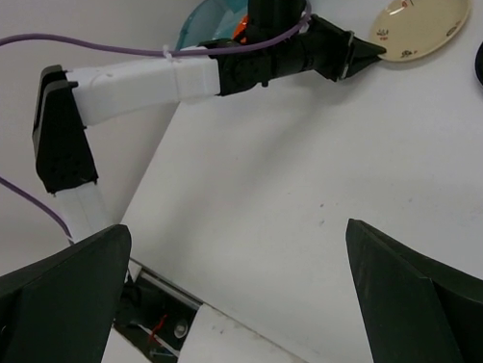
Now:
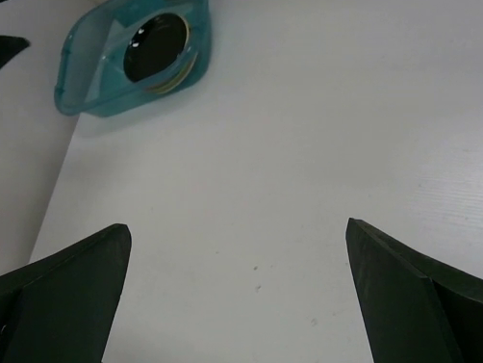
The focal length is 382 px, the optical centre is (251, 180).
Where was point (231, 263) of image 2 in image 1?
[299, 200]
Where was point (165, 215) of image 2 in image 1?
[247, 162]
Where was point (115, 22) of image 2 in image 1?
[228, 10]
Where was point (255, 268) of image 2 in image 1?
[320, 204]
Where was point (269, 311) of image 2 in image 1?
[328, 241]
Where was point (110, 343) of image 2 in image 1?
[184, 267]
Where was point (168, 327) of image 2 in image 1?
[236, 255]
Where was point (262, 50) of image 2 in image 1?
[352, 23]
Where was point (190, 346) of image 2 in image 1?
[253, 270]
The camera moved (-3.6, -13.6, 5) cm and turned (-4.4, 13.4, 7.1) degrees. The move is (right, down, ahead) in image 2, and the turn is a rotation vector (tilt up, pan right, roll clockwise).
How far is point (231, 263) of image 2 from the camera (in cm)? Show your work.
In image 1: (299, 200)
Lens distortion: small
Corrected for the turn = (299, 200) rotated by (4.4, -13.4, -7.1) degrees = (210, 170)
Disparity in y = 170 - 263 = -93 px
Pixels from centre = 170 - 180 = -10 px
Depth = (focal length * move down - pixels from centre * move ahead) / disparity = (382 * (-13.6) - (-10) * 5) / (-93) = (-5195.2 - (-50)) / (-93) = -5145.2 / (-93) = 55.3 cm
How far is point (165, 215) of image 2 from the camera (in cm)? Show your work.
In image 1: (247, 162)
Lens distortion: small
Corrected for the turn = (247, 162) rotated by (4.4, -13.4, -7.1) degrees = (151, 138)
Disparity in y = 138 - 215 = -77 px
Pixels from centre = 138 - 180 = -42 px
Depth = (focal length * move down - pixels from centre * move ahead) / disparity = (382 * (-13.6) - (-42) * 5) / (-77) = (-5195.2 - (-210)) / (-77) = -4985.2 / (-77) = 64.7 cm
